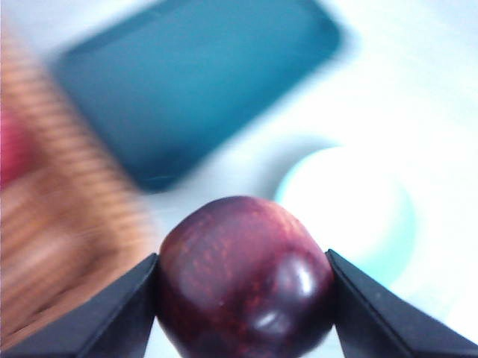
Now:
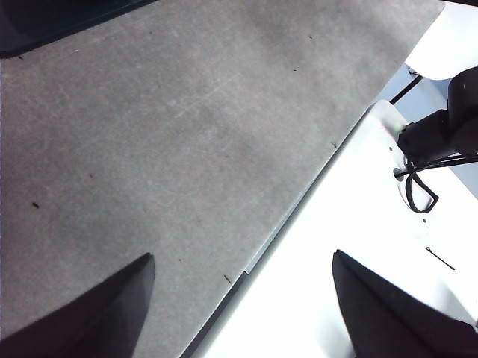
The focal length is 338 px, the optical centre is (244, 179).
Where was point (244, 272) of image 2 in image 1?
out of view
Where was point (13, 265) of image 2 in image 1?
out of view
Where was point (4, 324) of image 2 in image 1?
out of view
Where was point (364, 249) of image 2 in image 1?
out of view
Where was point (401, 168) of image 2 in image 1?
out of view
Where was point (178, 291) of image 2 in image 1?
out of view
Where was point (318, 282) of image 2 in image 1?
out of view
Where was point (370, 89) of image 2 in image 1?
out of view
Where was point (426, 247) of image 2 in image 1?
out of view
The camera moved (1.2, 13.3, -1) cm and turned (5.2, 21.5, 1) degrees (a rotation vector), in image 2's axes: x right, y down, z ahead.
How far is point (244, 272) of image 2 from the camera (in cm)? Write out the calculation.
Match in image 1: out of view, so can't triangulate
Depth by eye ≈ 31.1 cm
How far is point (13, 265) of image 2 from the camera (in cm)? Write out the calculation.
Match in image 1: out of view, so can't triangulate
Depth by eye ≈ 22.3 cm
